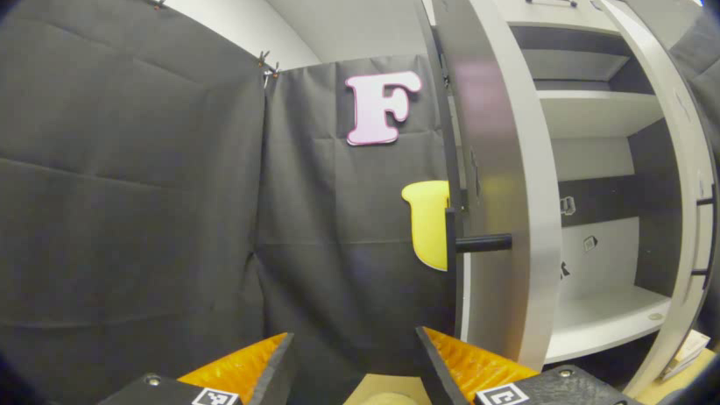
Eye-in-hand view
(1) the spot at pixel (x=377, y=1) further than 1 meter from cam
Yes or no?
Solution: Yes
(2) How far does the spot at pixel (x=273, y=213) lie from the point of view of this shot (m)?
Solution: 0.980
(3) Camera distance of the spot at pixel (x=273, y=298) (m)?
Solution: 0.921
